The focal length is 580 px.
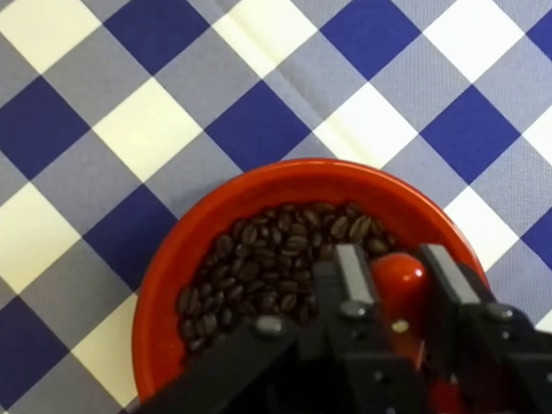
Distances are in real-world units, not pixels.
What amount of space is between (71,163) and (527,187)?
25.7 cm

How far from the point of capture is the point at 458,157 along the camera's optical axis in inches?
13.00

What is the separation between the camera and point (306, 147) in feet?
1.067

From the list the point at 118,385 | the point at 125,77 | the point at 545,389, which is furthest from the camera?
the point at 125,77

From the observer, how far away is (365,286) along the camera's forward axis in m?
0.142

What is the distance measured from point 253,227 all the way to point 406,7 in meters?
0.161

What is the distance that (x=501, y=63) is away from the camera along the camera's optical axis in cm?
33.8

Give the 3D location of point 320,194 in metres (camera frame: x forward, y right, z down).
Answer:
(0.293, 0.022, -0.006)

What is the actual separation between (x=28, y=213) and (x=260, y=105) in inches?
5.48

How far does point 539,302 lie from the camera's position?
323 millimetres

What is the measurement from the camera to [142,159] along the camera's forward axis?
0.320 meters

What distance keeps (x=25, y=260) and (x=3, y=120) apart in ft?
0.256

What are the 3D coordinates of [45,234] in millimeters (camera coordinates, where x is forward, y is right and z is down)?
(312, -124, 15)

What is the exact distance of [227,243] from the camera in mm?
291

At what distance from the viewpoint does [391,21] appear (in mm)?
338

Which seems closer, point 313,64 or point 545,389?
point 545,389

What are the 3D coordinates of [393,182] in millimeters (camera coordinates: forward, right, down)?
(270, 55, -12)

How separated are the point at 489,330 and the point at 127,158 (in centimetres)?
24.1

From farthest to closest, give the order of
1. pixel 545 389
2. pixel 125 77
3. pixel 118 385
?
pixel 125 77 → pixel 118 385 → pixel 545 389

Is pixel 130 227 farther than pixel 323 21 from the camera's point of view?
No

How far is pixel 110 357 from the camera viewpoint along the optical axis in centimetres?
30.6

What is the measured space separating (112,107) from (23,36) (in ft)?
0.210

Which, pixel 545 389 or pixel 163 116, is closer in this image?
pixel 545 389
